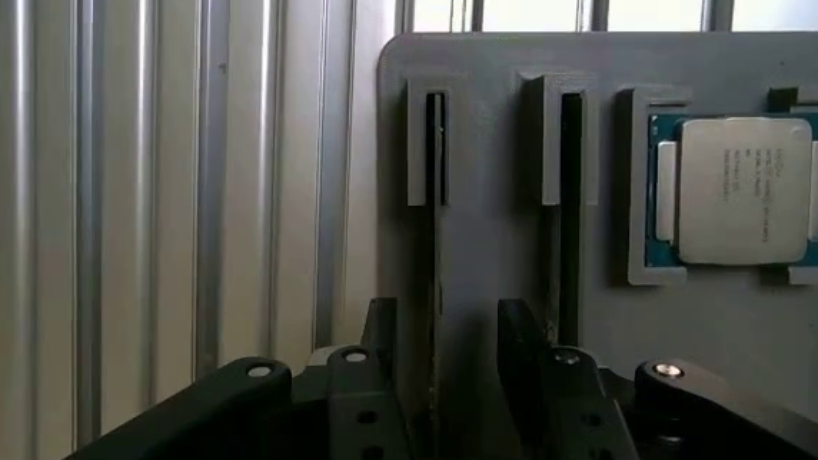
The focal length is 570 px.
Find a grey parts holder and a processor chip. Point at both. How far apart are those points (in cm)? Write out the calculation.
Grey parts holder: at (531, 217), depth ~ 17.3 cm
Processor chip: at (744, 166), depth ~ 15.7 cm
Offset across the image ~ 5.9 cm
Depth offset = 17.3 - 15.7 = 1.6 cm
Total distance = sqrt(offset across the image**2 + depth offset**2) = sqrt(5.9**2 + 1.6**2) = 6.1 cm
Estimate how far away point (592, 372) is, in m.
0.10
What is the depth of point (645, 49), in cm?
17.0
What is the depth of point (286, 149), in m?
0.18
